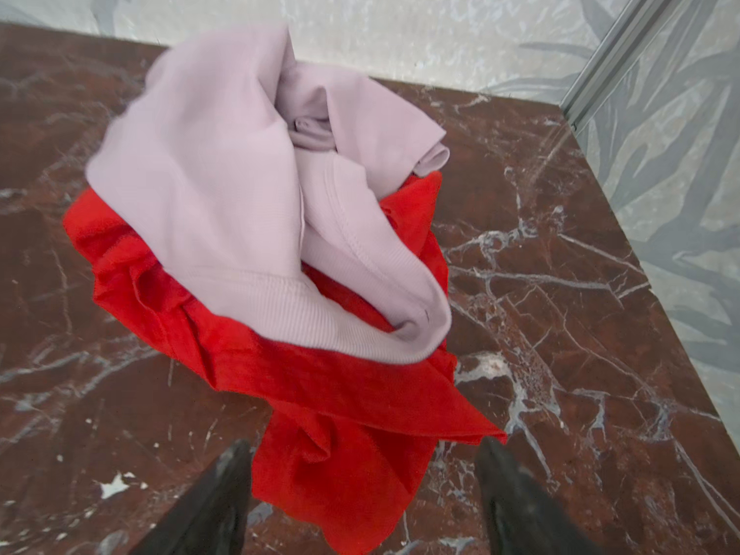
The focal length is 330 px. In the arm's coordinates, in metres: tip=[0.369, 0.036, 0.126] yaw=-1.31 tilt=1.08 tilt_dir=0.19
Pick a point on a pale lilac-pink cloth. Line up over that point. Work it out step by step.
Pale lilac-pink cloth: pixel (246, 165)
Where the gripper would land: (333, 476)
Gap right in the picture ≈ -0.057 m
Gap up in the picture ≈ 0.134 m
Picture right, in the arm's axes = (cos(yaw), sin(yaw)) = (cos(-1.31), sin(-1.31)) = (0.258, -0.966)
Picture up, in the arm's axes = (-sin(yaw), cos(yaw)) = (0.966, 0.258)
Move = gap right · picture right + gap up · picture up = -0.057 · (0.258, -0.966) + 0.134 · (0.966, 0.258) = (0.115, 0.090) m
Target = tip + move = (0.369, 0.036) + (0.115, 0.090) = (0.484, 0.126) m
Distance to move = √(0.115² + 0.090²) = 0.146 m
Lined up before moving (within 0.02 m)? 0.146 ≥ 0.02, so no
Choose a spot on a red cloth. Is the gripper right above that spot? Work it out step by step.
Red cloth: pixel (360, 418)
Where the gripper would land: (333, 476)
Gap right in the picture ≈ 0.013 m
Gap up in the picture ≈ 0.024 m
Picture right, in the arm's axes = (cos(yaw), sin(yaw)) = (cos(-1.31), sin(-1.31)) = (0.258, -0.966)
Picture up, in the arm's axes = (-sin(yaw), cos(yaw)) = (0.966, 0.258)
Move = gap right · picture right + gap up · picture up = 0.013 · (0.258, -0.966) + 0.024 · (0.966, 0.258) = (0.027, -0.006) m
Target = tip + move = (0.369, 0.036) + (0.027, -0.006) = (0.396, 0.030) m
Distance to move = √(0.027² + (-0.006)²) = 0.028 m
Lined up (within 0.02 m)? 0.028 ≥ 0.02, so no
